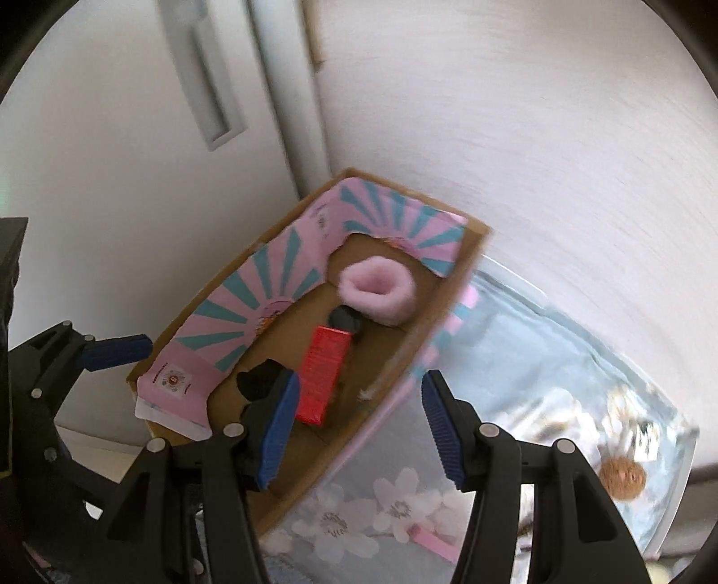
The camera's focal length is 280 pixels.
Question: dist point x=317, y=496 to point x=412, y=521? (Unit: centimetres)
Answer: 8.3

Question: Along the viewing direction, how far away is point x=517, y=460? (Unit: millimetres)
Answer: 58

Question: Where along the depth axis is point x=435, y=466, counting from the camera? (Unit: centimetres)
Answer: 19.4

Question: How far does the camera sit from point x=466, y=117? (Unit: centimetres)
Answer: 17.0

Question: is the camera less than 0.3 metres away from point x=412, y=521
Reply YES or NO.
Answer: YES

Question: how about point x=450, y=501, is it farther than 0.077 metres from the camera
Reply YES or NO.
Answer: YES

